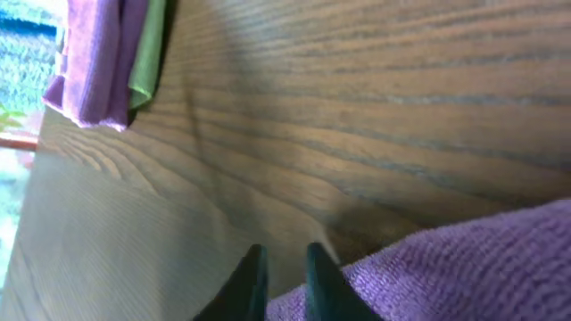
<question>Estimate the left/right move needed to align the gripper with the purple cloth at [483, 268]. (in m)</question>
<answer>Right: 0.046 meters.</answer>
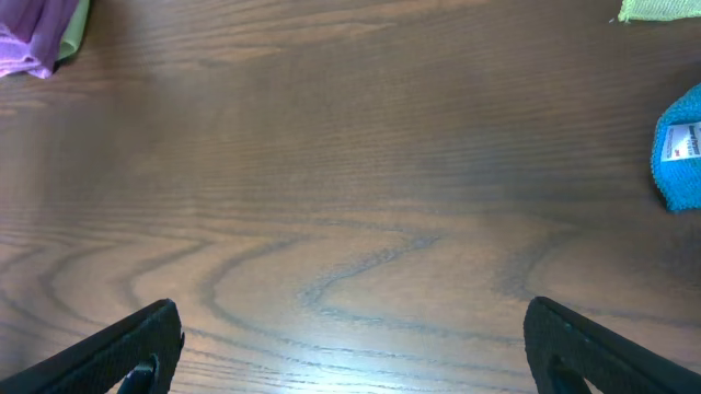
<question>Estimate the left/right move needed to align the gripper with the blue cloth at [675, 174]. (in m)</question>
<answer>Right: 0.189 meters.</answer>
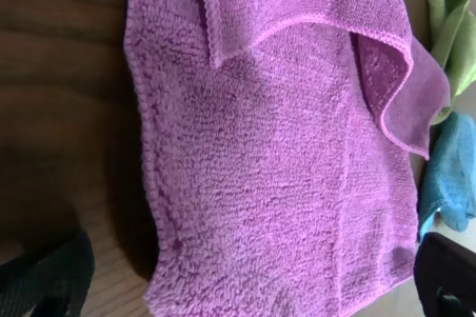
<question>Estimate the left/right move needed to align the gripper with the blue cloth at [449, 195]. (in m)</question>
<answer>Right: 0.217 meters.</answer>
